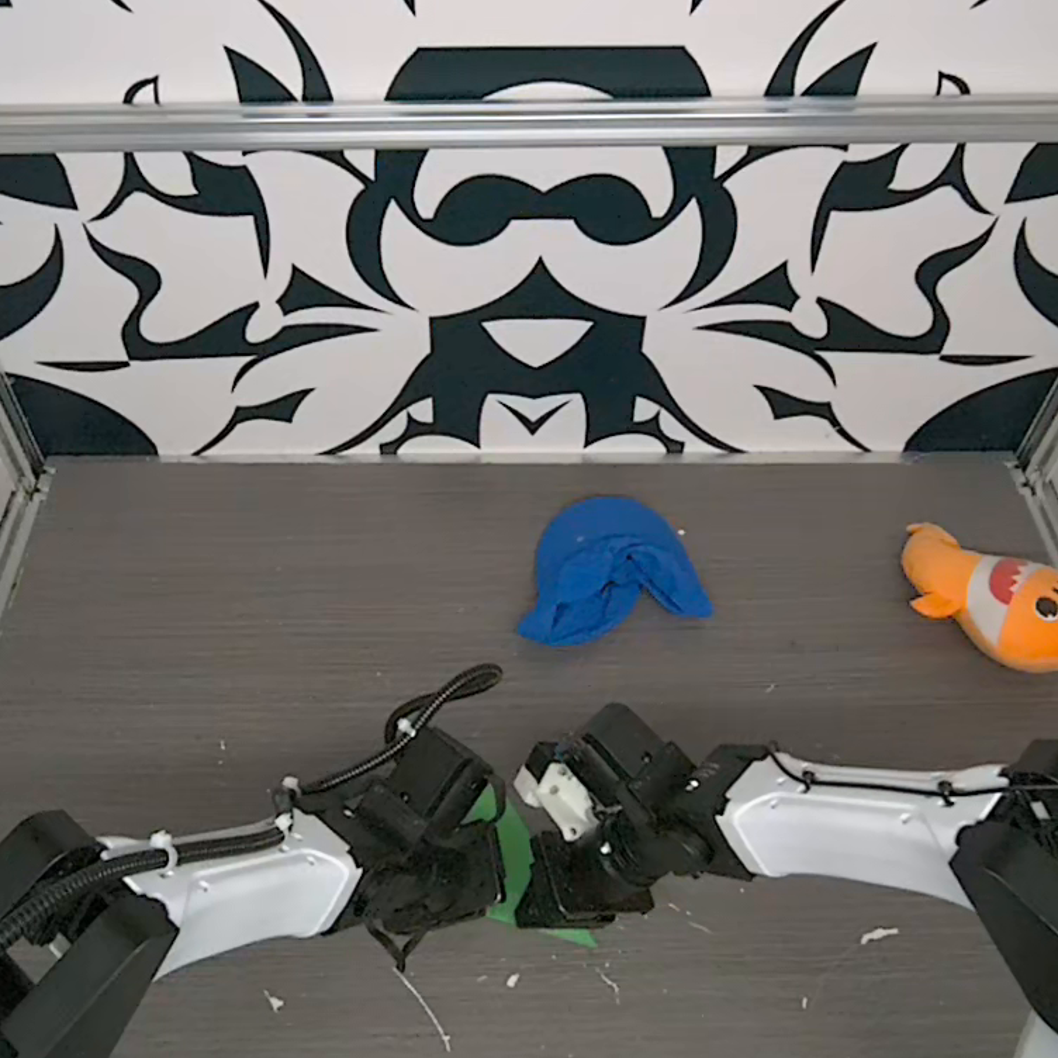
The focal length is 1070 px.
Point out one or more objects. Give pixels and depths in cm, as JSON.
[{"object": "blue crumpled cloth", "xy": [590, 569], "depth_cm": 106.8}]
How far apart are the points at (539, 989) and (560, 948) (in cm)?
3.8
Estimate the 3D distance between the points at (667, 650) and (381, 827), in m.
0.450
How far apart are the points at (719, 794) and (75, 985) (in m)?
0.388
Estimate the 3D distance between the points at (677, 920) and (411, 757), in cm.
32.1
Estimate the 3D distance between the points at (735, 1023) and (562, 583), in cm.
42.3
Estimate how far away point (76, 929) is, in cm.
50.1
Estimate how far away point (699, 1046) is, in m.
0.836
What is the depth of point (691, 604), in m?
1.087
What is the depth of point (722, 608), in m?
1.102
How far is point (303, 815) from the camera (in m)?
0.657
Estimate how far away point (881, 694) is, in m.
1.039
